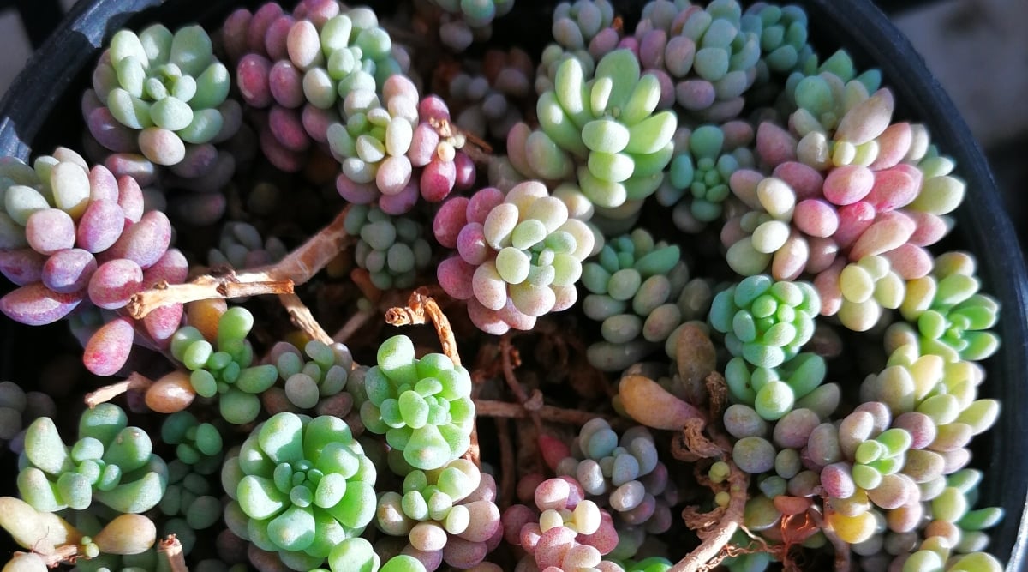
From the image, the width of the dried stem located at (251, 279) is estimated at 0.4 centimetres.
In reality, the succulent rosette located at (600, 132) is 2.7 centimetres wide.
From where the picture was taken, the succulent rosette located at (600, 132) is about 23.7 centimetres away.
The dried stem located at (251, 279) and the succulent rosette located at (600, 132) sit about 6.6 centimetres from each other.
